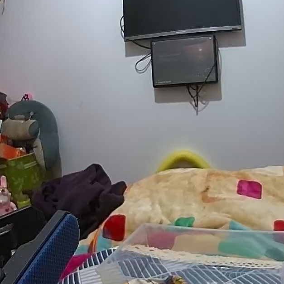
Q: Given the point at <204, 34> and the point at <19, 91>, return the one closer to the camera.
A: In the depth comparison of the point at <204, 34> and the point at <19, 91>, the closer one is the point at <204, 34>.
Q: Camera-to-point at <112, 121> range? Measure in centimetres.
A: The point at <112, 121> sits 187 cm from the camera.
Q: Tell me the distance from the camera to the point at <64, 160>. Measure in centimetres.
A: The camera is separated from the point at <64, 160> by 204 cm.
Q: The point at <94, 57> farther than the point at <178, 198> by? Measure in centimetres.
A: Subtracting the depth of the point at <178, 198> from that of the point at <94, 57> gives 94 cm.
Q: What is the direct line distance between the point at <112, 121> and the point at <198, 61>? Measure in centimetres.
A: A straight line from the point at <112, 121> to the point at <198, 61> would be 70 cm long.
Q: How far into the scene is the point at <198, 61>, counting from the camera? Measure in centimetres.
A: The point at <198, 61> is at a depth of 156 cm.
